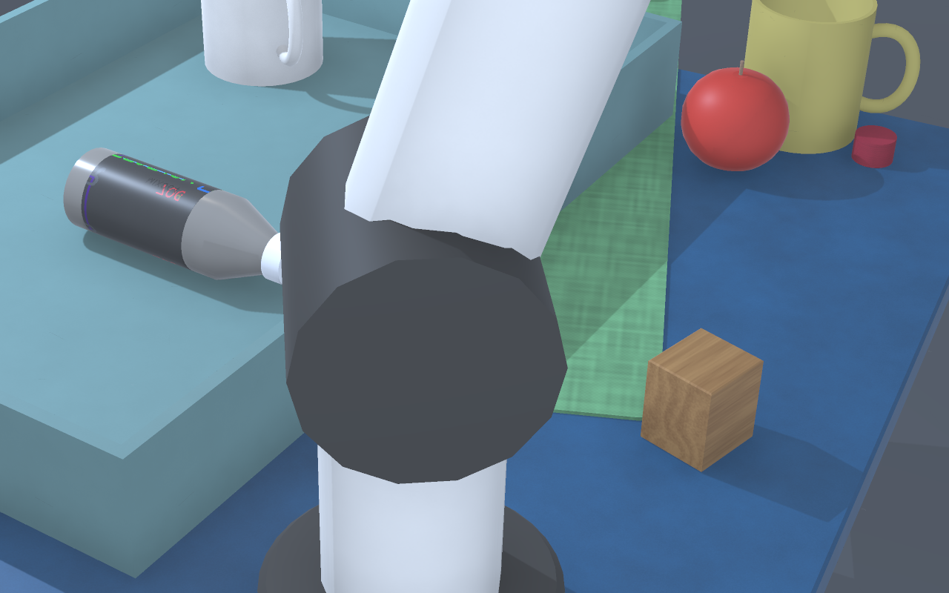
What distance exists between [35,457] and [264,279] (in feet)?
0.843

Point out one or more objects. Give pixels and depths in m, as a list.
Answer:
- cap [874,146]: 1.219 m
- block [700,399]: 0.914 m

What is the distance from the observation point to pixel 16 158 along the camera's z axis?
3.918ft

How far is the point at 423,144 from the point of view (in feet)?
2.135

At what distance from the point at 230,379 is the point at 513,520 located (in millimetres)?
159

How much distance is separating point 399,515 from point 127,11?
0.701 meters

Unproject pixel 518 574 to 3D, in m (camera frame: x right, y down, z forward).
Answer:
(0.021, 0.131, 0.814)

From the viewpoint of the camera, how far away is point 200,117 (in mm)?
1252

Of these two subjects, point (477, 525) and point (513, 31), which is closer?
point (513, 31)

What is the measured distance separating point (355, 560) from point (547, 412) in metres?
0.128

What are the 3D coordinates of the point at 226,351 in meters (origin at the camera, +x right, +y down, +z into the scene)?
(-0.145, 0.032, 1.010)

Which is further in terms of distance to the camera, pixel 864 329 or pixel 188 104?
pixel 188 104

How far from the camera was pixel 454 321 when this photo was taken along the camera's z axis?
663 mm

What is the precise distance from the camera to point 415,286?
2.138 ft

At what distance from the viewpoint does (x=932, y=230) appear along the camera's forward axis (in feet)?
3.799

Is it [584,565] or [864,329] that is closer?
[584,565]

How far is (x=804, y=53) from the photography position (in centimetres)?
120.1

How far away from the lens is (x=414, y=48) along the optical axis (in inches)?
25.47
